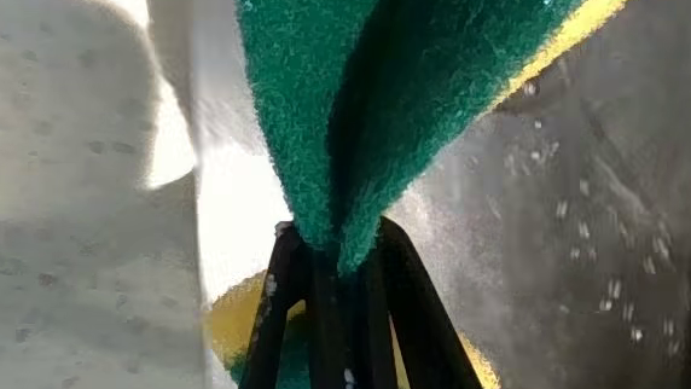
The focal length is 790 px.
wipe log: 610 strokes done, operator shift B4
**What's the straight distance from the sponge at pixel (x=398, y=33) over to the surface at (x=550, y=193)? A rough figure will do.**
About 0.37 m

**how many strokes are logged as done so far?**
610 strokes are logged as done.

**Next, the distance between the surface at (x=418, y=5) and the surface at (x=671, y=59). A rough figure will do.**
About 0.43 m

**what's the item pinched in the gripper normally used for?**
It's normally used for scrubbing and wiping dishes or surfaces.

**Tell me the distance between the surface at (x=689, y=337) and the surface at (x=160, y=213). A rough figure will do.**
About 0.43 m

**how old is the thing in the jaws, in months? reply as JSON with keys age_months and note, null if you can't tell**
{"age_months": null, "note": "can't tell age from a photo"}

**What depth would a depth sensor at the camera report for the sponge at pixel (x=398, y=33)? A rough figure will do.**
About 0.10 m

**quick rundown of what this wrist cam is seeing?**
Black gripper fingers are pinching a folded green and yellow scrub sponge. Behind it are shiny grey, metallic-looking surfaces with bright glare and scattered droplets or specks.

